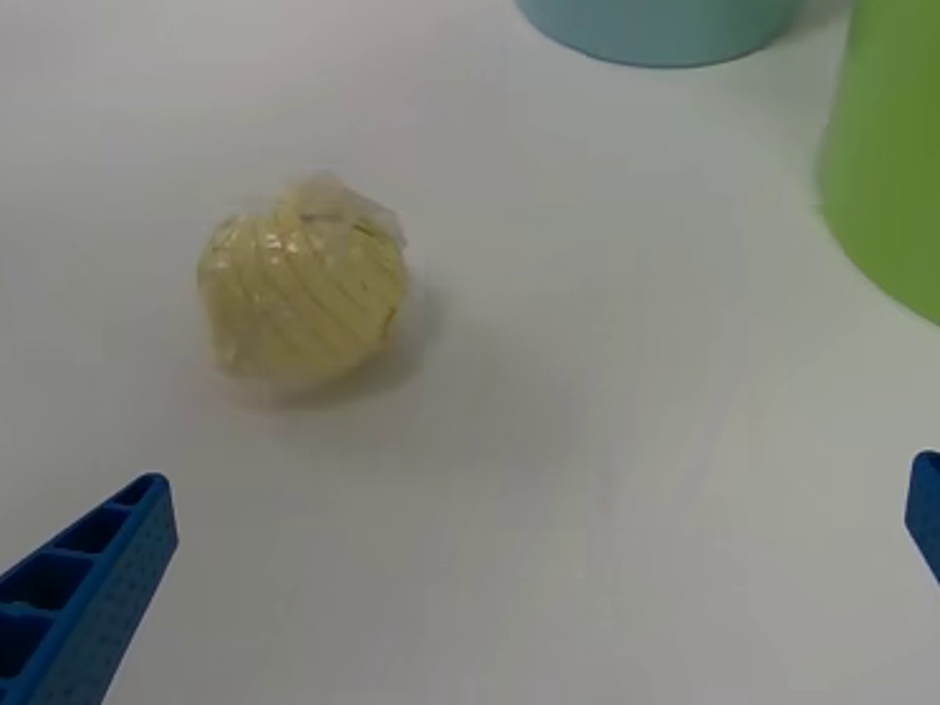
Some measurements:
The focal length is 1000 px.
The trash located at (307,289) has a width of 6.6 centimeters.
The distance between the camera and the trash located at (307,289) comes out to 31.0 centimeters.
